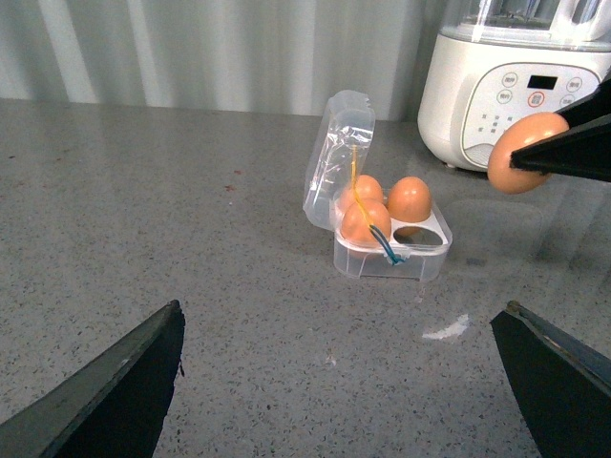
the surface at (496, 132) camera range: 19 inches
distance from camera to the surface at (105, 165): 20 inches
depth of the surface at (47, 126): 25 inches
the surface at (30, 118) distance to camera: 26 inches
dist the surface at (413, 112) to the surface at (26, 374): 28 inches
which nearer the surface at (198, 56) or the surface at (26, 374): the surface at (26, 374)
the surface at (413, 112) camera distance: 29 inches
